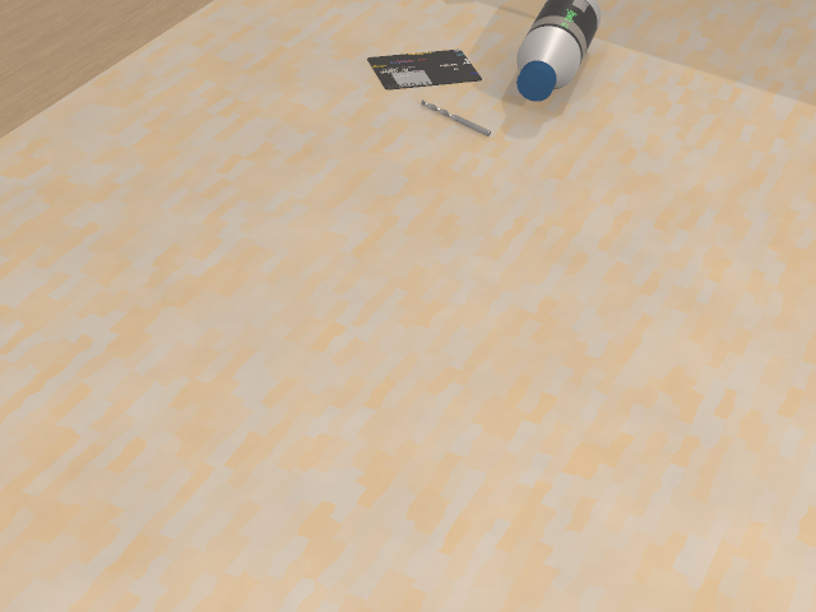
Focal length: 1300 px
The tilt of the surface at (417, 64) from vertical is 90 deg.
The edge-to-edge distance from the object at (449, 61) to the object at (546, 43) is 32 mm.
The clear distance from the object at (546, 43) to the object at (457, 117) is 50 mm.
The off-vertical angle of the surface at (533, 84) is 0 deg.
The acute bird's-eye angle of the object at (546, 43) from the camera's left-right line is 72 deg.
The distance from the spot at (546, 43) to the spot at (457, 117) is 98 mm.
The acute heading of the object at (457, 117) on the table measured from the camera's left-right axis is 38 deg.
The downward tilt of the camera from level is 39 deg.
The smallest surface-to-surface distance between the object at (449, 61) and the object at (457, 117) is 27 mm.
